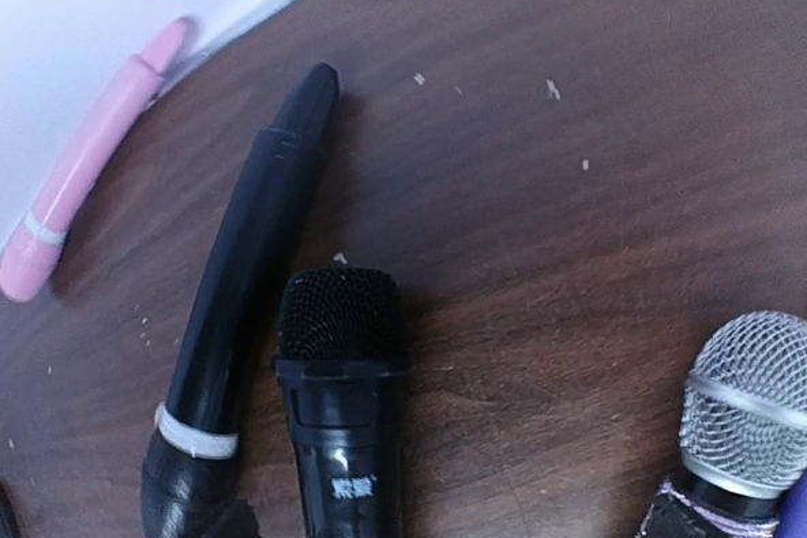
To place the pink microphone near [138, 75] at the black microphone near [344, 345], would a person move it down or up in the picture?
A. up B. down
B. down
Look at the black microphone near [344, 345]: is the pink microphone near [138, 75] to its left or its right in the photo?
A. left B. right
A. left
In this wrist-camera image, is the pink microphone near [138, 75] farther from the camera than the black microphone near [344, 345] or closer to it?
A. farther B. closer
A. farther
